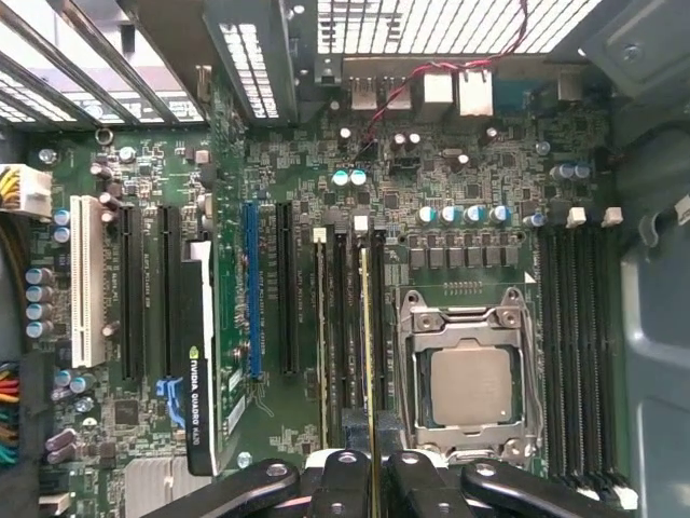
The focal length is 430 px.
Between the spot at pixel (204, 499) and the spot at pixel (633, 232), which is at greater depth?
=> the spot at pixel (633, 232)
The spot at pixel (63, 471): less than 300 mm from camera?
=> yep
Tell me the distance between the camera and the spot at pixel (244, 287). [mm]
=> 206 mm
The spot at pixel (537, 63): more than 460 mm from the lens or not?
=> nope
What's the depth to the spot at pixel (656, 362) in mm?
=> 218 mm
Give me the depth of the spot at pixel (119, 311). [mm]
=> 223 mm
